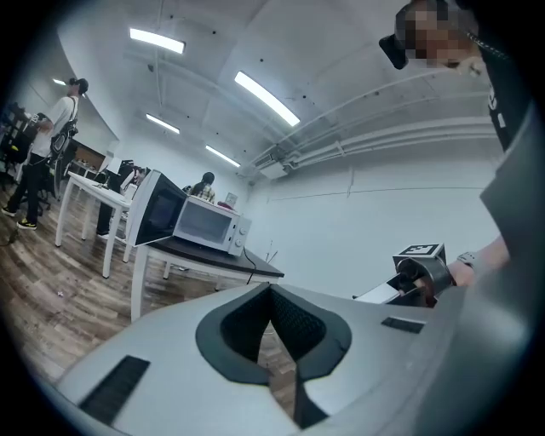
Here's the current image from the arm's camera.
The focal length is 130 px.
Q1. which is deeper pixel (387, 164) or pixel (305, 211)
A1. In this photo, of pixel (387, 164) and pixel (305, 211), the more distant one is pixel (305, 211).

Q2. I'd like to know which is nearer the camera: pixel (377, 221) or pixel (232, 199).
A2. When pixel (377, 221) and pixel (232, 199) are compared by distance to the camera, the closer is pixel (377, 221).

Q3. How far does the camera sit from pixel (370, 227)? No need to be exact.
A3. From the lens, pixel (370, 227) is about 1.6 m away.

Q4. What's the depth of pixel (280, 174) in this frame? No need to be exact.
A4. Pixel (280, 174) appears at a camera distance of 3.7 m.

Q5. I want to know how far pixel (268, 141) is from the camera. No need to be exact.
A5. Seen from the camera, pixel (268, 141) lies at a depth of 3.3 m.

